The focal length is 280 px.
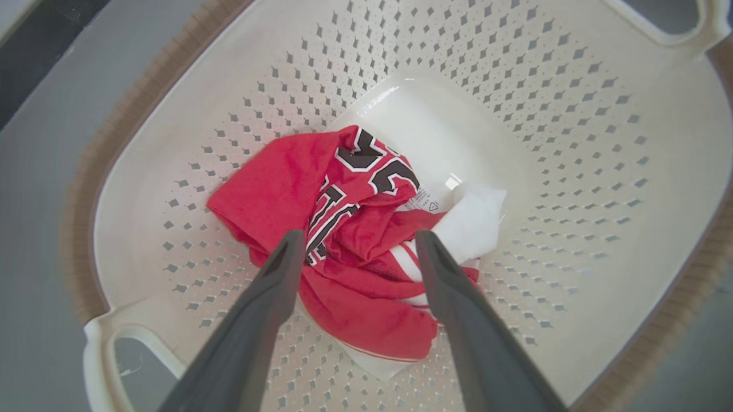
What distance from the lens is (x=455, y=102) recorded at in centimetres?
25.6

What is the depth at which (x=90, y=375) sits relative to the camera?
0.312ft

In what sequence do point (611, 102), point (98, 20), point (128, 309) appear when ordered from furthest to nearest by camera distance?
point (98, 20)
point (611, 102)
point (128, 309)

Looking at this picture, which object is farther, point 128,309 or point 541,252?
point 541,252

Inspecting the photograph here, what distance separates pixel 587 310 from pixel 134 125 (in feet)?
0.752

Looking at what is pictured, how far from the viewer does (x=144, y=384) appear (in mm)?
246

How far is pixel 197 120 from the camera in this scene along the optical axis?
140mm

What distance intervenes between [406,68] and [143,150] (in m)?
0.210

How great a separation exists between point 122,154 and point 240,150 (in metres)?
0.072

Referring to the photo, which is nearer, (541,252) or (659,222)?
(659,222)

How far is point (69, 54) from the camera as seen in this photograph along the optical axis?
0.285 metres

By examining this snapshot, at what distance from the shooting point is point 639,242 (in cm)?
13.7

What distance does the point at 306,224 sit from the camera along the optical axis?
0.202m

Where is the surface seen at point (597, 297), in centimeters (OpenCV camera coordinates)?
(11.7, 5.0, 13.8)

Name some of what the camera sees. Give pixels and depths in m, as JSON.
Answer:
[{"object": "clothing", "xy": [286, 188], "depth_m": 0.200}, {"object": "white cloth", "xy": [473, 220], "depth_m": 0.213}]

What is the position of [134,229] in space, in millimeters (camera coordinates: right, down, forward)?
(-113, 15, 135)

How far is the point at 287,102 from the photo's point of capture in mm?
191

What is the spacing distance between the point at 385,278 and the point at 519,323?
86 mm
